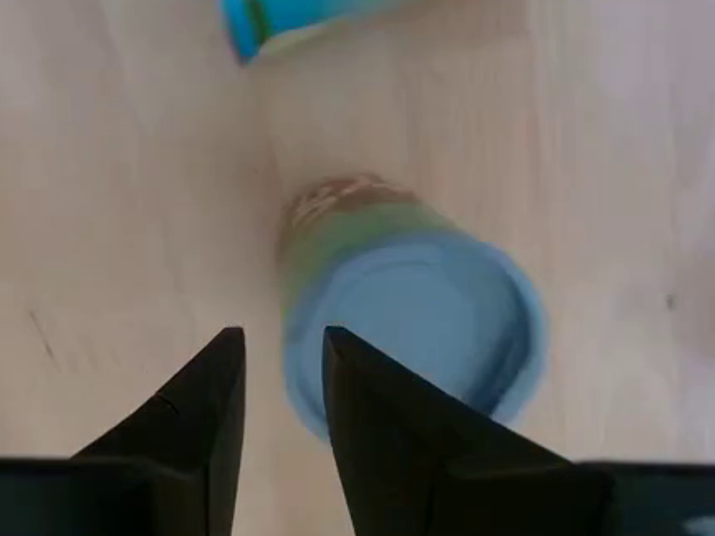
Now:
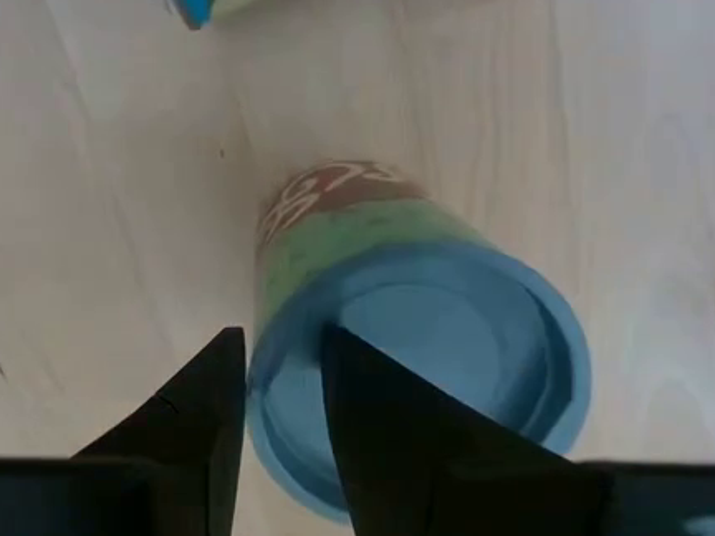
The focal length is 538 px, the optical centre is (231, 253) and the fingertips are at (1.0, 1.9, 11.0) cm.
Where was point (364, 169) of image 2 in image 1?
[372, 180]
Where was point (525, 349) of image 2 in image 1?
[496, 324]
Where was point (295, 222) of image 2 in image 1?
[314, 220]
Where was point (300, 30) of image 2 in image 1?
[325, 69]
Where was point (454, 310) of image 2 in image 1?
[439, 290]
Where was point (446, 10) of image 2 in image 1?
[442, 54]
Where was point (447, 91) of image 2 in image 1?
[442, 118]
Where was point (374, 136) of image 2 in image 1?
[381, 154]
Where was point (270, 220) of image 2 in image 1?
[292, 219]
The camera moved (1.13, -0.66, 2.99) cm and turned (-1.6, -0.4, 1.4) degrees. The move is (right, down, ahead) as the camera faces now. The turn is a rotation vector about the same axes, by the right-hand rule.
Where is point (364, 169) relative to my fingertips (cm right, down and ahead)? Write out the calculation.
Same point in image 1: (372, 180)
Lens distortion: small, but the shift is too small to rely on once the turn is undone
Depth by eye: about 15.8 cm
Right of the camera = (x - centre x) * depth / focal length = (364 - 231) * 15.8 / 538 = 3.9 cm
Down from the camera = (y - centre y) * depth / focal length = (169 - 253) * 15.8 / 538 = -2.5 cm
From the fingertips = (right, down, depth) - fingertips = (3.9, -2.5, 15.8) - (1.0, 1.9, 11.0) = (2.9, -4.4, 4.8) cm
Between the fingers? no
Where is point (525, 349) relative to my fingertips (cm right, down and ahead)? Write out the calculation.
Same point in image 1: (496, 324)
Lens distortion: small
Corrected for the turn = (496, 324) rotated by (1.6, 0.4, -1.4) degrees = (501, 302)
Shift in y = 302 - 349 = -47 px
Pixels from centre = 302 - 253 = 49 px
Depth = (focal length * move down - pixels from centre * move ahead) / shift = (538 * (-0.66) - 49 * 2.99) / (-47) = (-355.08 - 146.51) / (-47) = -501.59 / (-47) = 10.7 cm
Right of the camera = (x - centre x) * depth / focal length = (525 - 231) * 10.7 / 538 = 5.8 cm
Down from the camera = (y - centre y) * depth / focal length = (349 - 253) * 10.7 / 538 = 1.9 cm
From the fingertips = (right, down, depth) - fingertips = (5.8, 1.9, 10.7) - (1.0, 1.9, 11.0) = (4.8, 0.0, -0.3) cm
Between the fingers? maybe
